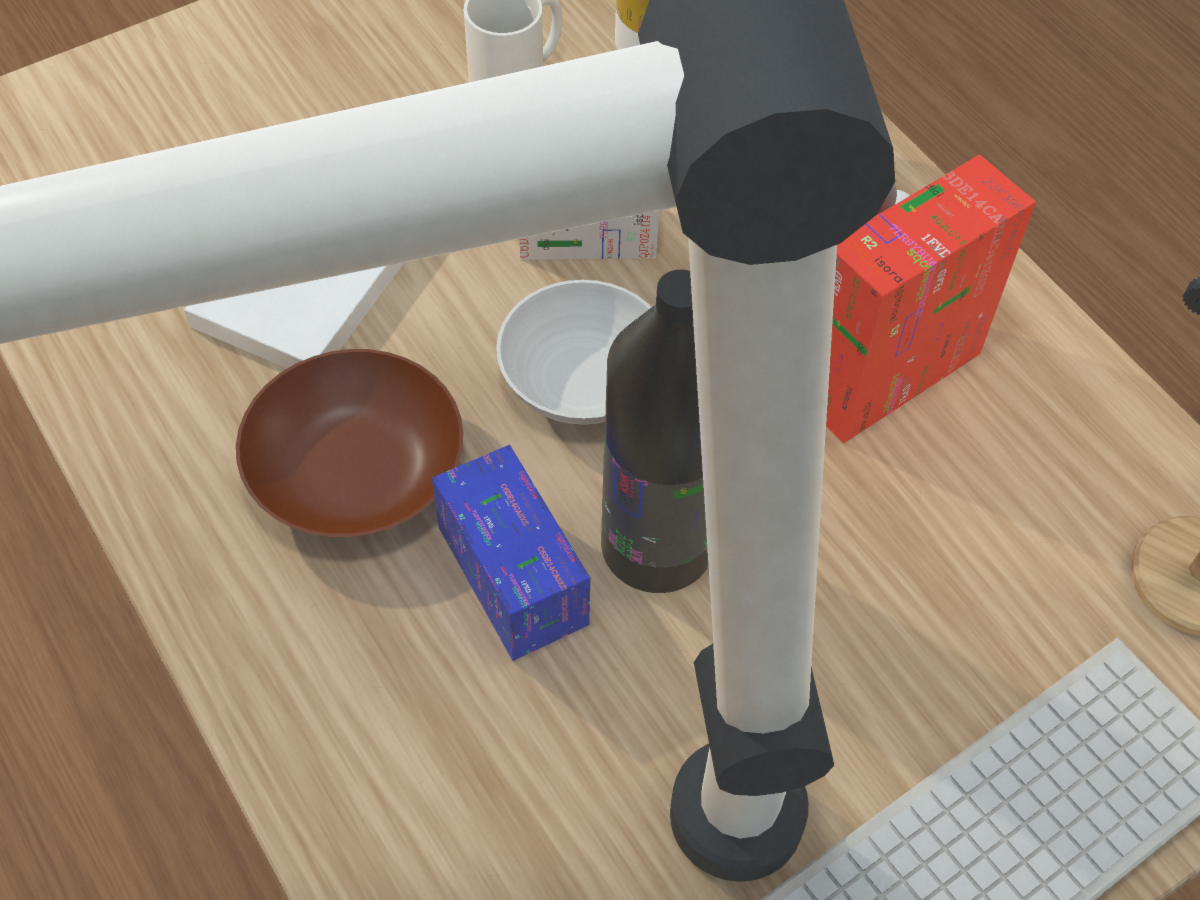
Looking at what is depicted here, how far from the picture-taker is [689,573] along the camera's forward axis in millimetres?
1179

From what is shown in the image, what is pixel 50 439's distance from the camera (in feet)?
4.131

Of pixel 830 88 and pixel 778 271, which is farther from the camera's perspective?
pixel 778 271

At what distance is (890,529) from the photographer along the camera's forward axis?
122.6 cm

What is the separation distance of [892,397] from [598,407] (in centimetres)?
23.8

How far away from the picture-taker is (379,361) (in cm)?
126.5

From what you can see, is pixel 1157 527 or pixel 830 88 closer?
pixel 830 88

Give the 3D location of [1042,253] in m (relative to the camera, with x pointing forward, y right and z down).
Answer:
(2.570, 0.726, -0.322)

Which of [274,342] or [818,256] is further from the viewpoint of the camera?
[274,342]

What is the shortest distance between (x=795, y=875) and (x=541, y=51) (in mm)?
761

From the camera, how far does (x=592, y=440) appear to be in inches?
49.90

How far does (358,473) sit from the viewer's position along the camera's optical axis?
1.242m

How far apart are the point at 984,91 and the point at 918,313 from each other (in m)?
1.744

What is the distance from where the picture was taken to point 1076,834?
107.5 cm

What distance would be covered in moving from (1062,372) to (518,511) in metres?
0.491

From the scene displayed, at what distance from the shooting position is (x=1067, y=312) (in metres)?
1.348

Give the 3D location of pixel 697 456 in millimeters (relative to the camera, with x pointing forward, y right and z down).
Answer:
(1039, 65, 4)

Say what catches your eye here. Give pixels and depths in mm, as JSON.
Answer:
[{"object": "box", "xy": [920, 291], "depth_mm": 1147}]
